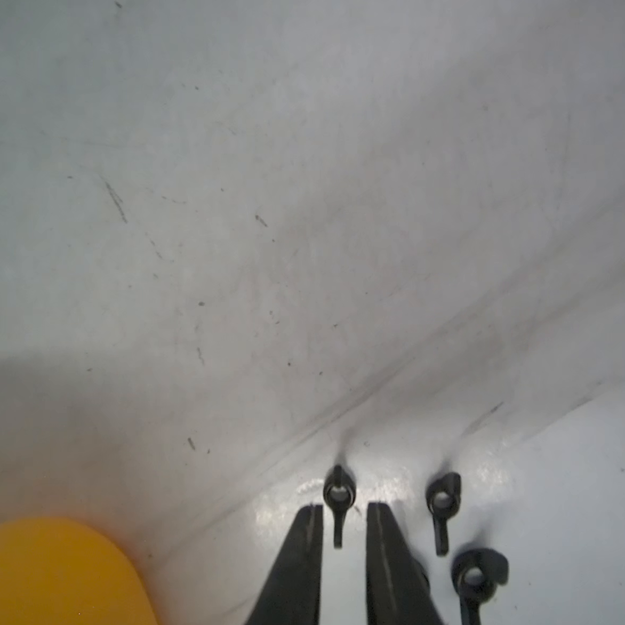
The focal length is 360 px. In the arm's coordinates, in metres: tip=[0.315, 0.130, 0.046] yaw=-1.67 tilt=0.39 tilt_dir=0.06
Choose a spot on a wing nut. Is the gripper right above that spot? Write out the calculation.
Wing nut: pixel (338, 491)
Going straight down, the gripper lands at: (356, 465)
Gap right in the image: about -0.006 m
Gap up in the image: about -0.010 m
Image right, in the arm's axes = (cos(yaw), sin(yaw)) = (cos(-1.67), sin(-1.67)) = (-0.099, -0.995)
Image up, in the arm's axes = (-sin(yaw), cos(yaw)) = (0.995, -0.099)
Move = gap right * image right + gap up * image up = -0.006 * (-0.099, -0.995) + (-0.010) * (0.995, -0.099) = (-0.009, 0.007) m
Target = tip + move = (0.315, 0.130) + (-0.009, 0.007) = (0.306, 0.137) m
Distance to move = sqrt((-0.009)^2 + 0.007^2) = 0.011 m
Lined up (within 0.02 m)? 0.011 < 0.02, so yes
